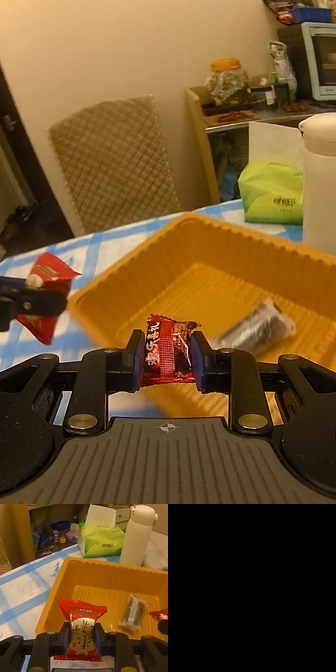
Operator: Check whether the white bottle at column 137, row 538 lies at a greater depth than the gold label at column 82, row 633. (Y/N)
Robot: Y
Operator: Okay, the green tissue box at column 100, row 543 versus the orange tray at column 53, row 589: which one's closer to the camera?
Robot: orange tray
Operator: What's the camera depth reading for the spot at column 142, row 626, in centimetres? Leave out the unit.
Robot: 31.3
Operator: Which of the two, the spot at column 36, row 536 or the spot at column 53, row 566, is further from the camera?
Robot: spot at column 36, row 536
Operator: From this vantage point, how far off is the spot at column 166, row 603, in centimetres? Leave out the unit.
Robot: 33.2
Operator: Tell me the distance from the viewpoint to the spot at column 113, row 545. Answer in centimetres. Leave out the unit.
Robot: 45.2
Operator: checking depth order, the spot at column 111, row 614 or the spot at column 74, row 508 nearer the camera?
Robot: spot at column 111, row 614
